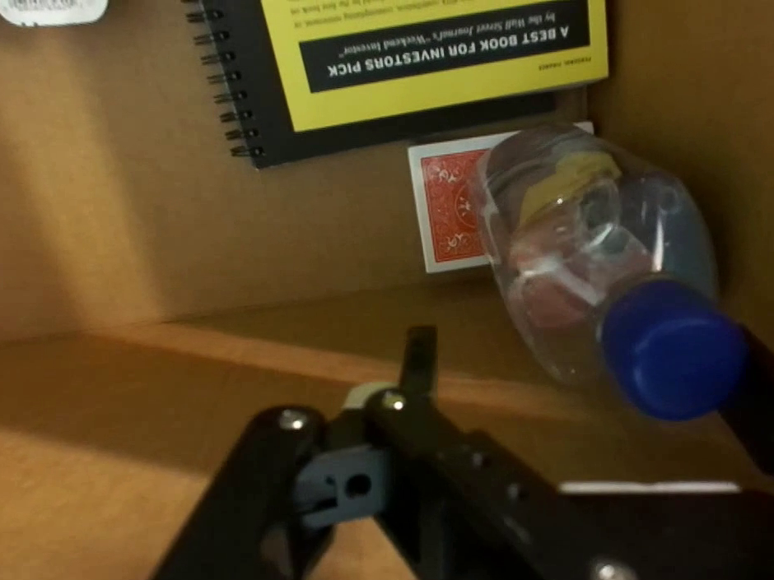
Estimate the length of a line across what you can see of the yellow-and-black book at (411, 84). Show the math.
Physical size ≈ 16.9 cm
Opposite edges: (214, 84), (587, 84)
Apparent size = 587 − 214 = 373 px
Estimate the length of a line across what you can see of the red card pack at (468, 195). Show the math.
Physical size ≈ 6.5 cm
Opposite edges: (460, 139), (480, 265)
Apparent size = √((480 − 460)² + (265 − 139)²) = 128 px
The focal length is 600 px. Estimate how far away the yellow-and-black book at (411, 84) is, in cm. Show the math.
Distance from the camera = focal length × physical size ÷ apparent size = 600 × 16.9 ÷ 373 = 27.2 cm
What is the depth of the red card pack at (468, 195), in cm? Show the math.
Distance from the camera = focal length × physical size ÷ apparent size = 600 × 6.5 ÷ 128 = 30.5 cm
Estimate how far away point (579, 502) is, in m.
0.092
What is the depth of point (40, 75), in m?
0.267
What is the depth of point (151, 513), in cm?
17.4
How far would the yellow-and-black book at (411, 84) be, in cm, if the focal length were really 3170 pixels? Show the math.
Distance from the camera = focal length × physical size ÷ apparent size = 3170 × 16.9 ÷ 373 = 143.6 cm
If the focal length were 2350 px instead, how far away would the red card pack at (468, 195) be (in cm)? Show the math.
Distance from the camera = focal length × physical size ÷ apparent size = 2350 × 6.5 ÷ 128 = 119.3 cm
